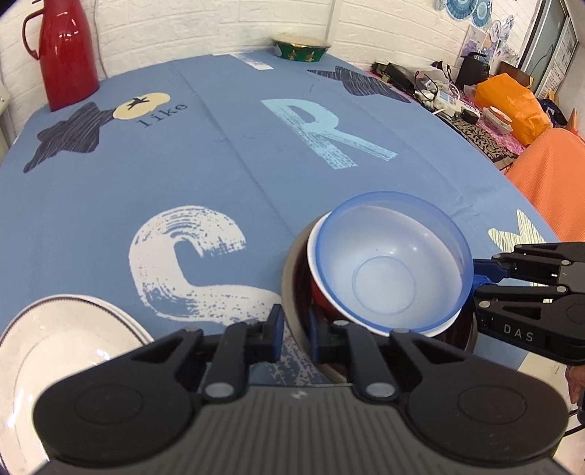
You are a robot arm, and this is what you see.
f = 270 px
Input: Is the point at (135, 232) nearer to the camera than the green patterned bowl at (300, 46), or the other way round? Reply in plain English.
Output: The point at (135, 232) is the nearer one.
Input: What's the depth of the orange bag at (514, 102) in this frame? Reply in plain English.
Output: It's roughly 80.9 centimeters from the lens.
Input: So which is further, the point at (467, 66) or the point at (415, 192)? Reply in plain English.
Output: The point at (467, 66) is the more distant one.
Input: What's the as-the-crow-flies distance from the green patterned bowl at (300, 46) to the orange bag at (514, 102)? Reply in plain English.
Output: Around 100.6 centimeters, point to point.
